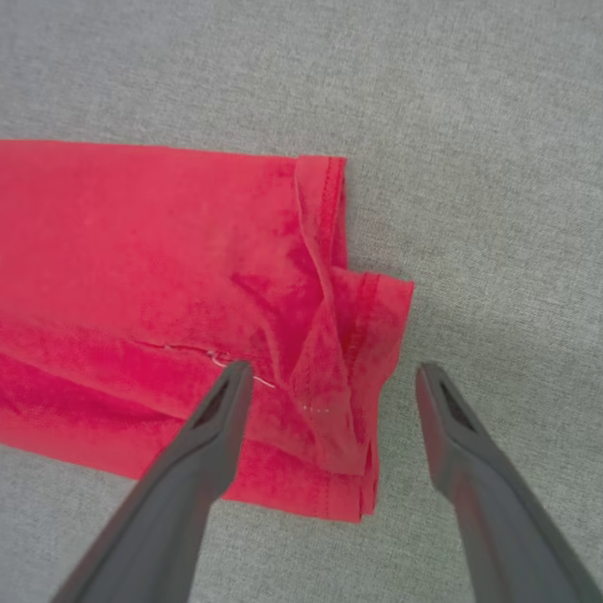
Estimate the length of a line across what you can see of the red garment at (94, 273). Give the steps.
True span ≈ 13.3 cm
Edge pixels: (76, 462), (107, 145)
Span in the image = √((107 - 76)² + (462 - 145)²) = 319 px
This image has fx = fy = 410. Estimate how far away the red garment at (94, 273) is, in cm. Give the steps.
Depth = focal length × true span / span in the image = 410 × 13.3 / 319 = 17.1 cm
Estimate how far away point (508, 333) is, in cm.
17.0
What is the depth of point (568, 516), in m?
0.165
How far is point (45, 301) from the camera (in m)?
0.160
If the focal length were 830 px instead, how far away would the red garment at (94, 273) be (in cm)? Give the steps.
Depth = focal length × true span / span in the image = 830 × 13.3 / 319 = 34.6 cm
